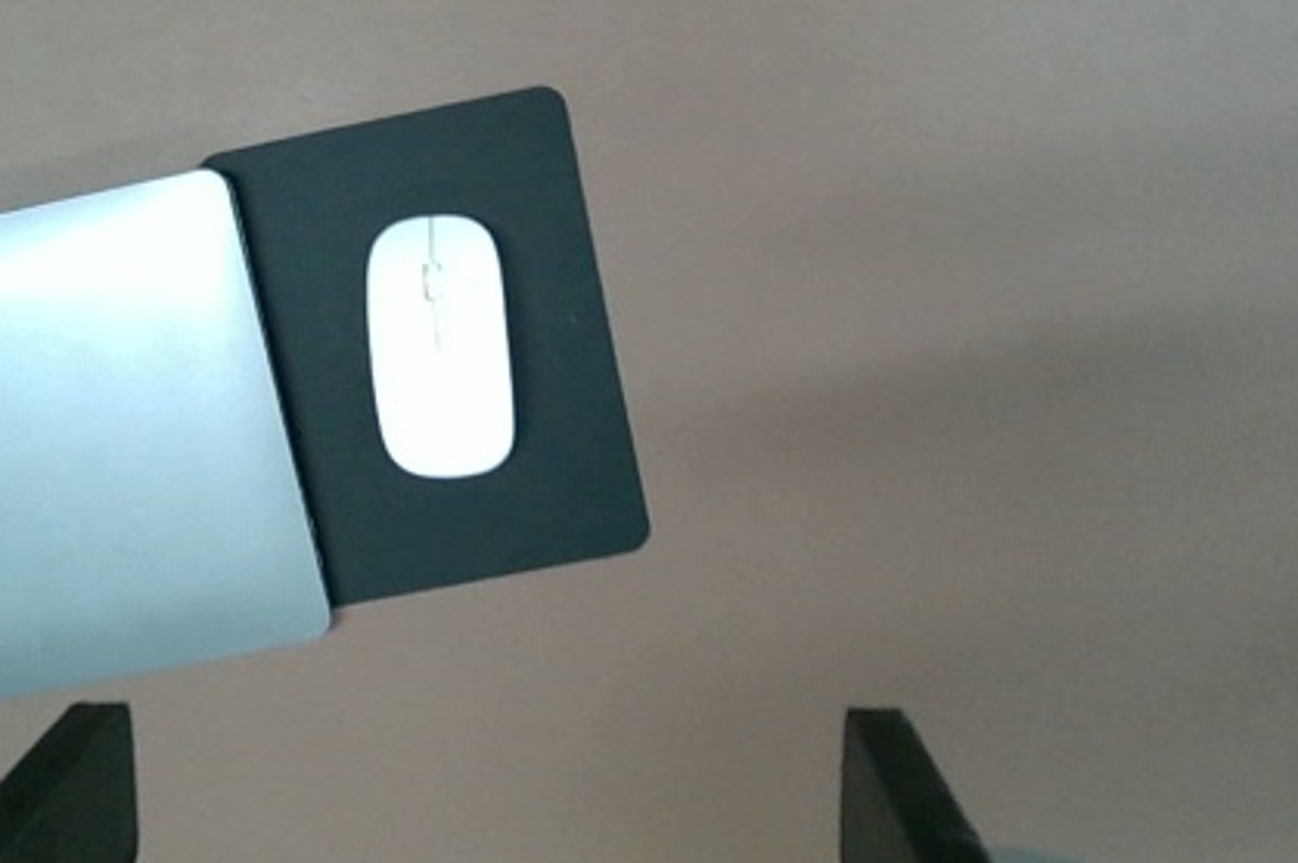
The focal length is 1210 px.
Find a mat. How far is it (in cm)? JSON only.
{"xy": [560, 488], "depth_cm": 53.4}
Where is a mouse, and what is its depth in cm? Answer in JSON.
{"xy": [439, 349], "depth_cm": 50.9}
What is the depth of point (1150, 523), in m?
0.532
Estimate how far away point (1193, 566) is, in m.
0.534
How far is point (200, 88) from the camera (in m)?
0.516
